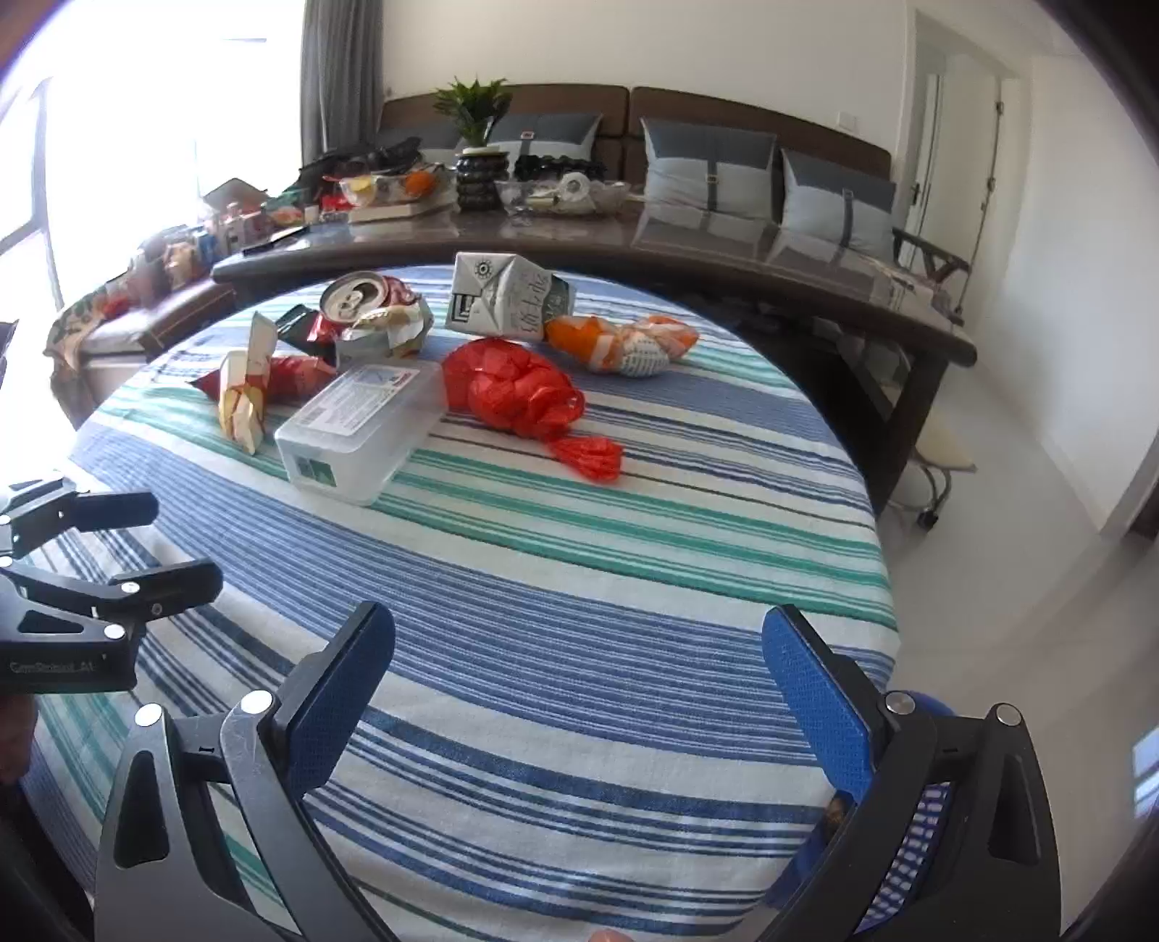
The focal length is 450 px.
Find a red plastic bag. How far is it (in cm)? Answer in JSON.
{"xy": [497, 380], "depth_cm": 23.1}
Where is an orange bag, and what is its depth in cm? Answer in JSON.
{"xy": [642, 348], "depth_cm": 28.2}
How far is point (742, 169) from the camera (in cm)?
144.3
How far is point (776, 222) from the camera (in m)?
1.554
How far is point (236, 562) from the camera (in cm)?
16.0
